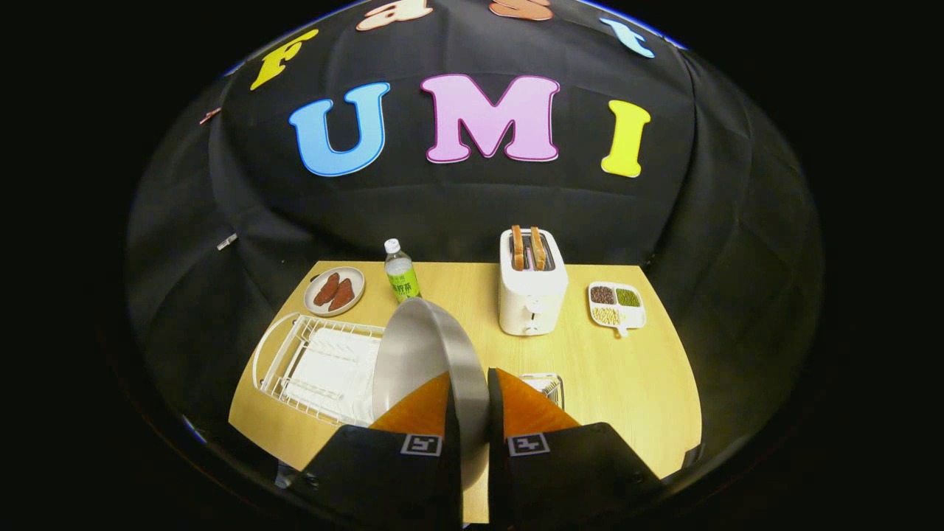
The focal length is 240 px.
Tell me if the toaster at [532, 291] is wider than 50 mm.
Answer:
Yes
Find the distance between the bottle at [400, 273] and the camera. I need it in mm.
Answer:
453 mm
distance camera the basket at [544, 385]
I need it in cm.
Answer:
34.0 cm
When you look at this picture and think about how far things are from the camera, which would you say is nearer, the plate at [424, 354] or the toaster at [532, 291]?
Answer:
The plate
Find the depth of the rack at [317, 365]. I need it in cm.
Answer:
40.4 cm
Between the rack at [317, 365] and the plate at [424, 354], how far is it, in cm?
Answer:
37.4 cm
